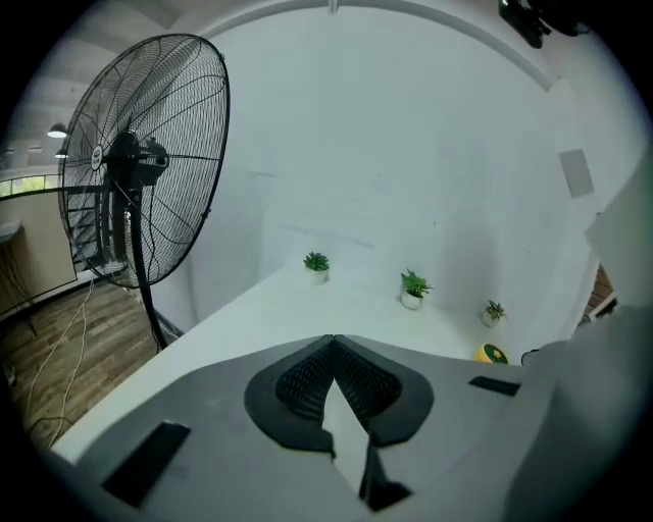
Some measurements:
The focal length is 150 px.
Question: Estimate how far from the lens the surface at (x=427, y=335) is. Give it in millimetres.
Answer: 294 millimetres

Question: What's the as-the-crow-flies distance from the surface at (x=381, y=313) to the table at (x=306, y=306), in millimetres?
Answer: 180 millimetres

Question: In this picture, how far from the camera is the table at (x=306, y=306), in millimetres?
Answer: 320 millimetres

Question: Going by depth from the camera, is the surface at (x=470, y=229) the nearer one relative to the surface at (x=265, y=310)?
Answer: No

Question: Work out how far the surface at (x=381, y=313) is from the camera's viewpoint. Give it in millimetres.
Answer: 353 millimetres

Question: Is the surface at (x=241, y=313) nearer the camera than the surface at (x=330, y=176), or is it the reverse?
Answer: The surface at (x=241, y=313)

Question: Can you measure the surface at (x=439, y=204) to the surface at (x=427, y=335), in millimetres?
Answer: 351 millimetres

